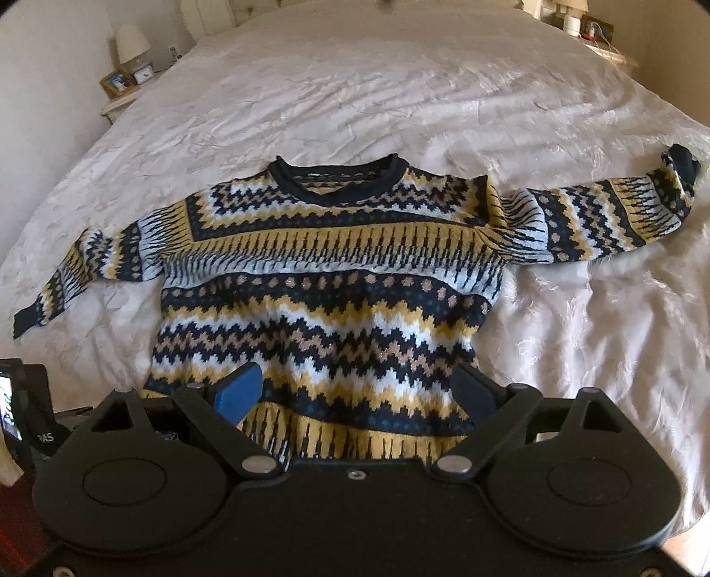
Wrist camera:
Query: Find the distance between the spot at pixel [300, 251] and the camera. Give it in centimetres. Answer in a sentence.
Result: From where the picture was taken, the spot at pixel [300, 251] is about 34.7 centimetres away.
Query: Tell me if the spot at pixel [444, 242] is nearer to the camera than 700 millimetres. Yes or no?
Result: yes
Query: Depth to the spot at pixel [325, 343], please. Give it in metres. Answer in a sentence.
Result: The camera sees the spot at pixel [325, 343] at a depth of 0.285 metres.
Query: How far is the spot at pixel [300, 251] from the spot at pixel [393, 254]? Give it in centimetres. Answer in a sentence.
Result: The Euclidean distance from the spot at pixel [300, 251] to the spot at pixel [393, 254] measures 10.0 centimetres.
